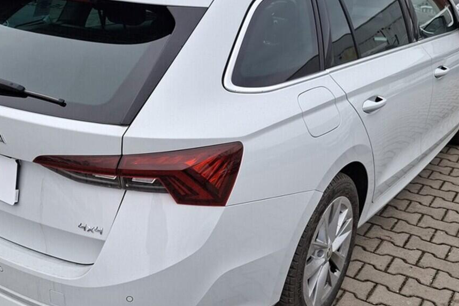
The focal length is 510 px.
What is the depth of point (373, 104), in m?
1.980
